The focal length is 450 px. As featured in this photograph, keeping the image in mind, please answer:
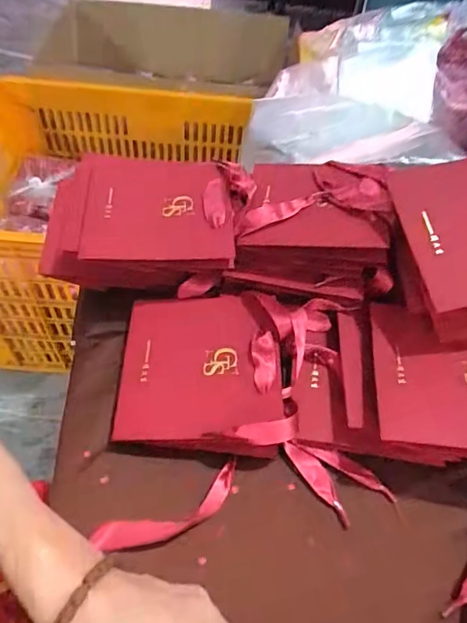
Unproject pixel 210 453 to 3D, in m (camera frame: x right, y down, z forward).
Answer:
(-0.019, 0.119, 0.378)

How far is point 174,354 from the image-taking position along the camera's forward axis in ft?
1.339

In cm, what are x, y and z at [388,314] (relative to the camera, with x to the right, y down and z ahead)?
(14.2, 0.2, 41.3)

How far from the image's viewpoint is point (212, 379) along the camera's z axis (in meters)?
0.390

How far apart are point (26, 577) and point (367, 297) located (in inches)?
13.54

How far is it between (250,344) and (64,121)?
88.1cm

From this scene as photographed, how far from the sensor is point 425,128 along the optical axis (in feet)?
1.974

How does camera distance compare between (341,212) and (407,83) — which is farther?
(407,83)

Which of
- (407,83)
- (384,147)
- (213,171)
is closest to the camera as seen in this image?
(213,171)

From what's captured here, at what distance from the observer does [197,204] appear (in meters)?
0.449

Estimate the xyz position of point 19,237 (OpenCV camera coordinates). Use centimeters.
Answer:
(-31.7, -10.9, 66.7)

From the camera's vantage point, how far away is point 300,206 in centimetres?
44.5

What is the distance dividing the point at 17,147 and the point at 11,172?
145 millimetres

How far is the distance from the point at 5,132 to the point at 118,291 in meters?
0.868

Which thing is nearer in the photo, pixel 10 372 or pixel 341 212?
pixel 341 212

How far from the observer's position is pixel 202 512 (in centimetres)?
35.0

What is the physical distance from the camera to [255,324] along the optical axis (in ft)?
1.361

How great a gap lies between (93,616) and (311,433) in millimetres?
214

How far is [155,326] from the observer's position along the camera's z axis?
427 millimetres

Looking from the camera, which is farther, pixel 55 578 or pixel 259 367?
pixel 259 367

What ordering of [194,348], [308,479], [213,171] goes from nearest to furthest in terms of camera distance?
[308,479], [194,348], [213,171]

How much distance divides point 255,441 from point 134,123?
2.932ft

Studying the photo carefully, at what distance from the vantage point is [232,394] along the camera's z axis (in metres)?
0.378
